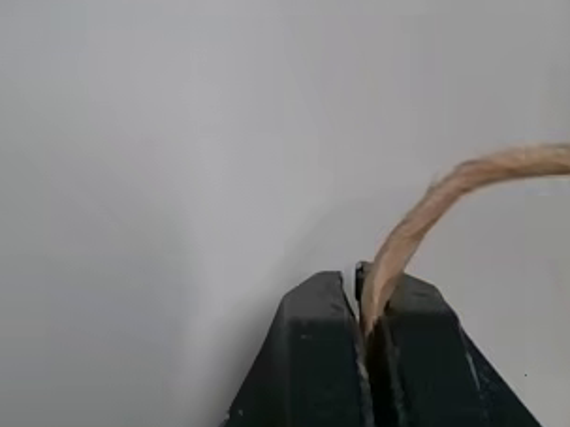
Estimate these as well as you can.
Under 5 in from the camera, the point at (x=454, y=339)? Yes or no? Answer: Yes.
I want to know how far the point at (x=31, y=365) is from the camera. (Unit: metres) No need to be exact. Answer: 0.09 m.
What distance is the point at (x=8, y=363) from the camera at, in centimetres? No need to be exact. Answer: 9 cm.
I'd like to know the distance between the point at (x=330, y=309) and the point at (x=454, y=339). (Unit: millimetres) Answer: 14 mm.
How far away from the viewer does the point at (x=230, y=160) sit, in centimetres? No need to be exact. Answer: 11 cm.
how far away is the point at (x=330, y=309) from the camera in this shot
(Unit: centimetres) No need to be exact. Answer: 8 cm.
